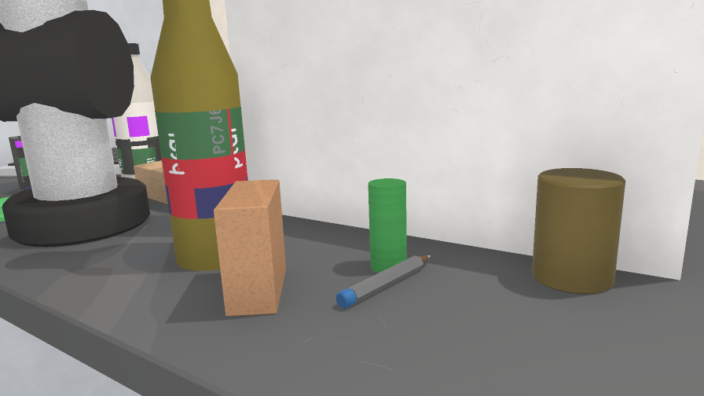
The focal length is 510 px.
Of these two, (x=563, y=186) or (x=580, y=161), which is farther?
(x=580, y=161)

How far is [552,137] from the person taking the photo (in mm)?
348

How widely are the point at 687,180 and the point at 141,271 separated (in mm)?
373

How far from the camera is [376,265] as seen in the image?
1.167ft

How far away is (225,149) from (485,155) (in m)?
0.189

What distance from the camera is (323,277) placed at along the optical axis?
35.2 centimetres

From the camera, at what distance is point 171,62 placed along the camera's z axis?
33.6cm

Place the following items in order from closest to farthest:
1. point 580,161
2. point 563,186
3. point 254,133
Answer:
point 563,186, point 580,161, point 254,133

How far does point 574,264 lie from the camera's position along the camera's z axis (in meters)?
0.309

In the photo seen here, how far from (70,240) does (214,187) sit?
0.167 m

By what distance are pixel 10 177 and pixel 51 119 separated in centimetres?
37.8

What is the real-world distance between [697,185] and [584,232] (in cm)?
33.6

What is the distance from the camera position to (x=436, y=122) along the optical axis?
1.279ft

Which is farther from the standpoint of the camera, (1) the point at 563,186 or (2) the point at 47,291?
(2) the point at 47,291

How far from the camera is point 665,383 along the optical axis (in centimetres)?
22.8

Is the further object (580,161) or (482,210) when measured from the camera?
(482,210)

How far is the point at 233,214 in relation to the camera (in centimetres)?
28.6

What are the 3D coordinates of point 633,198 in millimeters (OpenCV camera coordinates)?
(183, 0, 331)

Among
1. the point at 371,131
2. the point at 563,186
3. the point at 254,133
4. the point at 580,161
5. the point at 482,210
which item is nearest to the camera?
the point at 563,186

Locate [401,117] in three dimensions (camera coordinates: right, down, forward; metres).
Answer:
(0.040, -0.064, 0.404)

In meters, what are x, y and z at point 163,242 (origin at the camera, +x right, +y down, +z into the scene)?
(-0.161, 0.038, 0.434)

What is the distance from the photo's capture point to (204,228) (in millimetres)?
363

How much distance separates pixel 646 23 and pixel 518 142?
104mm
